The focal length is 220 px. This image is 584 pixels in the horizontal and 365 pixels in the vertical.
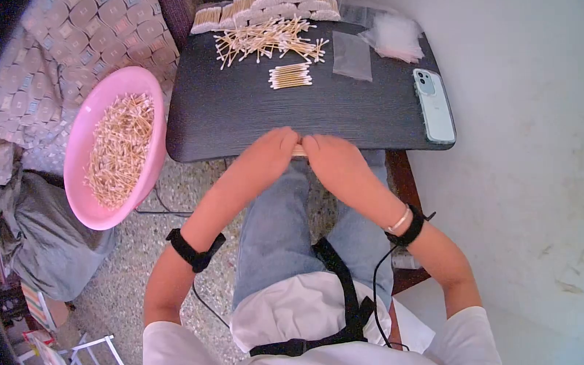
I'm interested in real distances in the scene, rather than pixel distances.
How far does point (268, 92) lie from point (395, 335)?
34.41 inches

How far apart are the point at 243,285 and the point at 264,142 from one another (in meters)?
0.306

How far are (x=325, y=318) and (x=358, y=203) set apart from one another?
218mm

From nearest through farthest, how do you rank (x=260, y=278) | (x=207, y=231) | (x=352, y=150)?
(x=207, y=231), (x=352, y=150), (x=260, y=278)

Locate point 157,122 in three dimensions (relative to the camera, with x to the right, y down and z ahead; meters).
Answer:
(-0.237, -0.106, 0.329)

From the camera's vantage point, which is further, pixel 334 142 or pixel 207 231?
pixel 334 142

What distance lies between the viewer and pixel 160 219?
33.02 inches

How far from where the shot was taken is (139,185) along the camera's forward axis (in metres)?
0.320

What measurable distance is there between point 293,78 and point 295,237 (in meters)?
0.326

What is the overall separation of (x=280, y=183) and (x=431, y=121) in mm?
379

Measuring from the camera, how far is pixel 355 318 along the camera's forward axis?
0.330 m

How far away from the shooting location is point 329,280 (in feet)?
1.292

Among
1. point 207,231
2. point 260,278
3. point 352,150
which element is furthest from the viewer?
point 260,278

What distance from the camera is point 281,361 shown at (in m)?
0.221

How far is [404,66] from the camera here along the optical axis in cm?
38.2

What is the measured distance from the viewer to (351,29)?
1.286 feet

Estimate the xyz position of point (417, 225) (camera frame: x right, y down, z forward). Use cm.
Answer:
(16.8, 5.7, 26.5)

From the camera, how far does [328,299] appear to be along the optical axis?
1.182ft

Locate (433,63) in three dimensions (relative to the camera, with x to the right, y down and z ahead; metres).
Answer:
(0.320, -0.288, 0.393)

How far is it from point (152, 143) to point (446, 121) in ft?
1.821

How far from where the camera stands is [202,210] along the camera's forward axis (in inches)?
10.80
